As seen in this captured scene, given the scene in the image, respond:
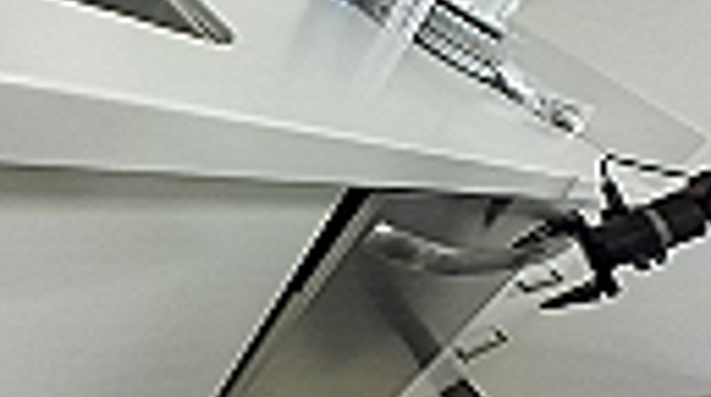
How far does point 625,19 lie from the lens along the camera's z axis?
1.300 meters

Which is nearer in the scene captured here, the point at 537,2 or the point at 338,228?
the point at 338,228

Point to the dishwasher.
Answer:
[344, 350]

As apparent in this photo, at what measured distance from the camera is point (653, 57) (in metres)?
1.268

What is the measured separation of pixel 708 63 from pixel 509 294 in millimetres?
717

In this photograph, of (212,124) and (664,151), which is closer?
(212,124)

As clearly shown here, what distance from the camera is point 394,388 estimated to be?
107.9cm

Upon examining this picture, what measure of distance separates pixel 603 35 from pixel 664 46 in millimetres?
142

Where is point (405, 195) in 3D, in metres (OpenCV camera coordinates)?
(0.045, -0.002, 0.459)

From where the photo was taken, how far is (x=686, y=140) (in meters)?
1.232

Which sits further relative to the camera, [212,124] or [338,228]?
[338,228]

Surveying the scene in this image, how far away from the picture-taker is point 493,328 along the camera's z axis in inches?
50.20

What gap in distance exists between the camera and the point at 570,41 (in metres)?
1.375

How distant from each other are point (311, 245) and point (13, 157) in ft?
0.923

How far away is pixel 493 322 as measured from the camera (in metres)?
1.227

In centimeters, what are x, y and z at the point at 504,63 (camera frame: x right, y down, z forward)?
(34.1, -31.1, 117.9)

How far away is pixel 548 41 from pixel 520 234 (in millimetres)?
868

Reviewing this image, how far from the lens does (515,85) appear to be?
117.4 centimetres
